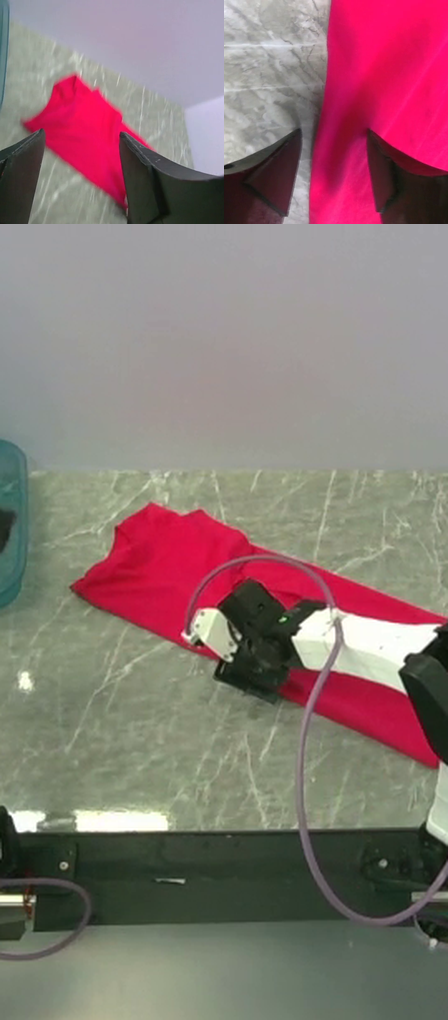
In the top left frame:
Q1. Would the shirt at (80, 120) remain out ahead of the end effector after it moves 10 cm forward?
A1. yes

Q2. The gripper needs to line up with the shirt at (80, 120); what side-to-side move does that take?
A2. left by 2.0 cm

